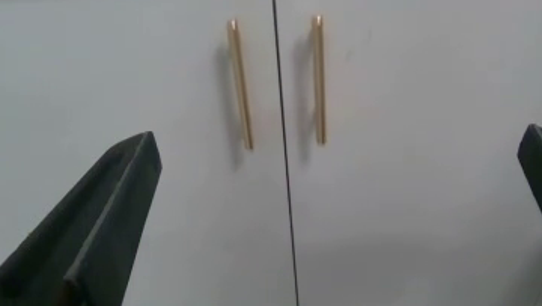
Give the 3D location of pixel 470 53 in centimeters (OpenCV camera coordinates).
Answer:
(21.9, -11.0, 52.6)

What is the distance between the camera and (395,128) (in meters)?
0.584

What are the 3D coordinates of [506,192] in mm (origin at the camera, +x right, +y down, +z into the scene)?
(331, 55, 662)

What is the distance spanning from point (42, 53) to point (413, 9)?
0.371m

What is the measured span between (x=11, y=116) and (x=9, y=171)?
0.254 ft

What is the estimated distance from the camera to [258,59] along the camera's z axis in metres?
0.517

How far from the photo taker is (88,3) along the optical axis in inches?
18.43

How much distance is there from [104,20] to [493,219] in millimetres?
574

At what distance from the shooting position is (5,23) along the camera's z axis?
1.558 ft

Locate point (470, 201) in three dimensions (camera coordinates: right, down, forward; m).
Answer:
(0.281, 0.068, 0.668)

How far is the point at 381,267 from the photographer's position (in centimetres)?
74.7

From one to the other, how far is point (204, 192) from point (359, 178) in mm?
200

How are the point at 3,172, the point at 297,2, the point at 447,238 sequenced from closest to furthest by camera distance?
1. the point at 297,2
2. the point at 3,172
3. the point at 447,238

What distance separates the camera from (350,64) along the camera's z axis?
1.729 feet

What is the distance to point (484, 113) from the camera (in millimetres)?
577

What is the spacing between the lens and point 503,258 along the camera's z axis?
75.2 cm

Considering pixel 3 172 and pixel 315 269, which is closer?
pixel 3 172

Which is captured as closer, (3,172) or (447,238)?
(3,172)

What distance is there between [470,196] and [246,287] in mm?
360

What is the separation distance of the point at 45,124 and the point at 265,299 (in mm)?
422

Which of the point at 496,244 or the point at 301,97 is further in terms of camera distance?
the point at 496,244

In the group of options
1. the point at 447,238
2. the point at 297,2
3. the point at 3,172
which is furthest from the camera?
the point at 447,238

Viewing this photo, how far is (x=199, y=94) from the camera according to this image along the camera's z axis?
53.8 centimetres
